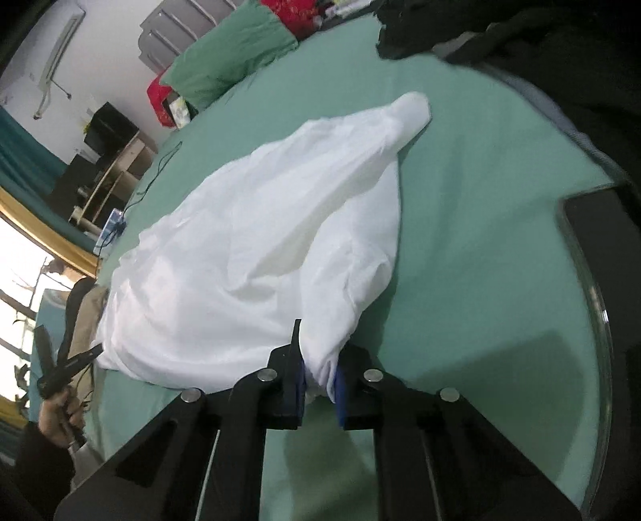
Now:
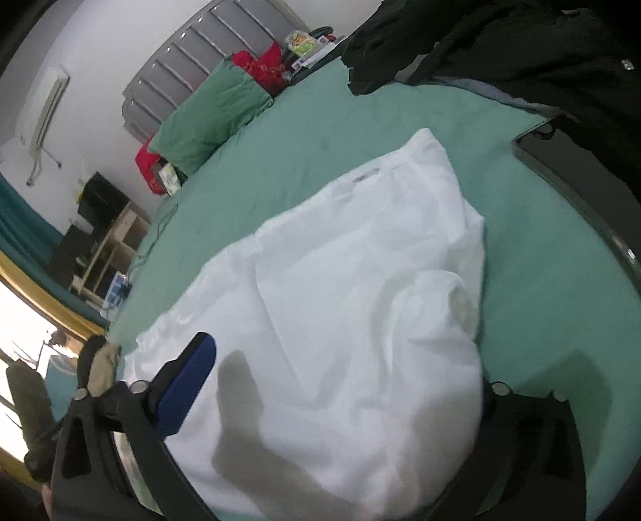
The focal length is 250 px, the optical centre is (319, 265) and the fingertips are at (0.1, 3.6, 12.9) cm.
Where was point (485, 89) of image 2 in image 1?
[545, 103]
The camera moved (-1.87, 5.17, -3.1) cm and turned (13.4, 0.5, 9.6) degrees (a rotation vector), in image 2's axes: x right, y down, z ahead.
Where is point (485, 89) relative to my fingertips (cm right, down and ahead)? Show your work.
In image 1: (545, 103)
Lens distortion: large, but it has little effect on this depth
With the camera's turn undone = (545, 103) rotated by (-13.4, -0.5, -9.6) degrees = (492, 148)
Shift in y = 148 - 89 = 59 px
Pixels from centre = 148 - 265 = -117 px
Depth = (focal length * move down - pixels from centre * move ahead) / shift = (250 * 5.17 - (-117) * (-3.1)) / 59 = (1292.5 - 362.7) / 59 = 929.8 / 59 = 15.8 cm
Right of the camera ≈ 16.6 cm
Down from the camera ≈ -17.6 cm
From the fingertips = (right, down, depth) - fingertips = (16.6, -17.6, 15.8) - (0.1, 3.6, 12.9) = (16.5, -21.2, 2.9) cm
Between the fingers? no
